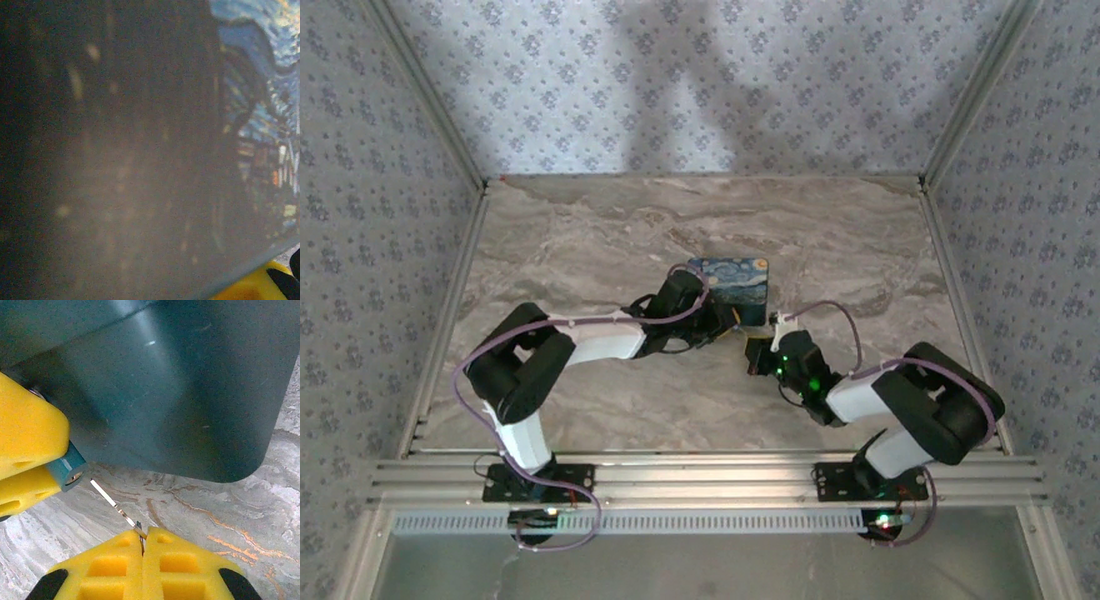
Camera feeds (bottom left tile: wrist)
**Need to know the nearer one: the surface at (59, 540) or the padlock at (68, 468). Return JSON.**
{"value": "padlock at (68, 468)"}

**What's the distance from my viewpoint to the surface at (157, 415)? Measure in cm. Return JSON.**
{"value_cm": 7.1}

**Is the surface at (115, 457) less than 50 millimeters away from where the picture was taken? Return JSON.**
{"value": false}

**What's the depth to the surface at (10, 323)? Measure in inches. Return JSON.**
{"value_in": 2.6}

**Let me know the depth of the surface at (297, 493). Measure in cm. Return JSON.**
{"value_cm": 10.9}

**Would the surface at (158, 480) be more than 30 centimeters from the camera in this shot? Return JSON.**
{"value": false}

